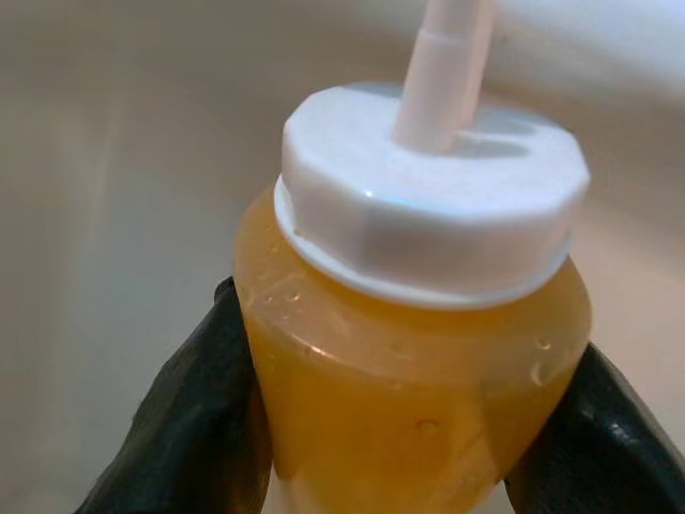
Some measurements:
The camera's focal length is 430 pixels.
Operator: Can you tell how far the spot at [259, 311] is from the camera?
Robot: approximately 63 mm
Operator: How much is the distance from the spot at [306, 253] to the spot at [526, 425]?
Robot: approximately 40 mm
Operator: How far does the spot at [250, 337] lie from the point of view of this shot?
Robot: approximately 63 mm
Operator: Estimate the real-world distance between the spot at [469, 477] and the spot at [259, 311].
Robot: approximately 39 mm
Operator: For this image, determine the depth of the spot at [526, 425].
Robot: approximately 62 mm
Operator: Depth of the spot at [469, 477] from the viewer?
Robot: approximately 63 mm
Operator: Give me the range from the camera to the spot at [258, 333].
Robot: approximately 62 mm
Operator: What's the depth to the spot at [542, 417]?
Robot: approximately 62 mm
